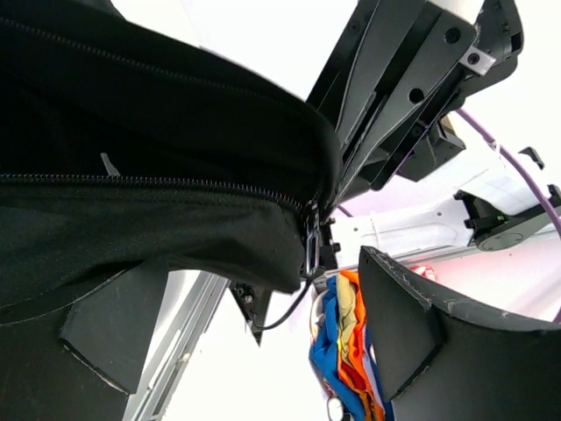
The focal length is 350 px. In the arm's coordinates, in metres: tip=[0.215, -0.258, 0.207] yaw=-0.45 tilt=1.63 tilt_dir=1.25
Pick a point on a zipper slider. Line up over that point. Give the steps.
Zipper slider: pixel (312, 212)
Going straight down, the gripper lands: left of the image
Offset right in the image ~ -0.005 m, after correcting for the viewing angle (in raw pixels, the point is right of the landing spot)
Offset up in the image ~ 0.010 m
Image right, in the arm's axes = (cos(yaw), sin(yaw)) = (cos(-0.45), sin(-0.45)) = (0.900, -0.435)
Image up, in the arm's axes = (-sin(yaw), cos(yaw)) = (0.435, 0.900)
Move = offset right * image right + offset up * image up = -0.005 * (0.900, -0.435) + 0.010 * (0.435, 0.900) = (0.000, 0.011) m
Target = tip + move = (0.215, -0.258) + (0.000, 0.011) = (0.215, -0.247) m
Distance to move = sqrt(0.000**2 + 0.011**2) = 0.011 m
Already lined up (within 0.02 m)? 0.011 < 0.02, so yes
